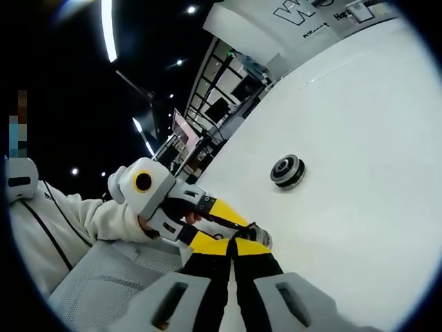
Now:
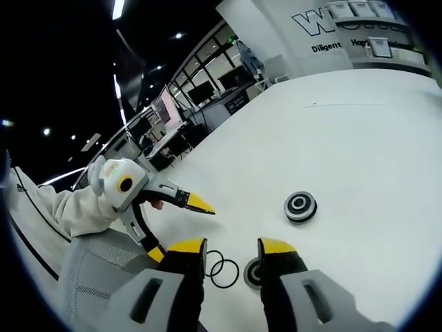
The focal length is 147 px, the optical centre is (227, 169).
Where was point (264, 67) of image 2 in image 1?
[268, 70]
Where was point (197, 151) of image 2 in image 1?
[217, 159]
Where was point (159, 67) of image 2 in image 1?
[171, 96]
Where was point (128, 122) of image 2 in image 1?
[155, 152]
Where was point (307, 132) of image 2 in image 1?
[300, 108]
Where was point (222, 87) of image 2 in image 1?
[236, 100]
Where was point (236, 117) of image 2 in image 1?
[248, 119]
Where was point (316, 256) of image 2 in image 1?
[308, 218]
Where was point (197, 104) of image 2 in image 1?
[217, 121]
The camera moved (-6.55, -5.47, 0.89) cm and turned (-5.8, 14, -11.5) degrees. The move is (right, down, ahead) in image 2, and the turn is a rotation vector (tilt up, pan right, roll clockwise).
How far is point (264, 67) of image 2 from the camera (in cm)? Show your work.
In image 1: (268, 70)
Lens distortion: too large to triangulate
Depth by eye ≈ 192.0 cm
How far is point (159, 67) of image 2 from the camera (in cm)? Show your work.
In image 1: (171, 96)
Lens distortion: too large to triangulate
Depth by eye ≈ 315.0 cm
